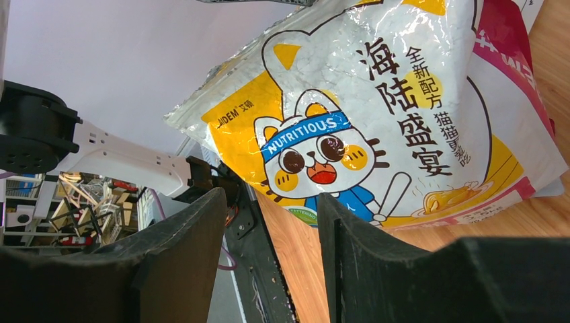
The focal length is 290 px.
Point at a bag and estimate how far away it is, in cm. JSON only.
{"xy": [373, 107], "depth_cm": 20.5}
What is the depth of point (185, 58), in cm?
69.6
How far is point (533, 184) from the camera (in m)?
0.242
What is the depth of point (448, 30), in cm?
14.7
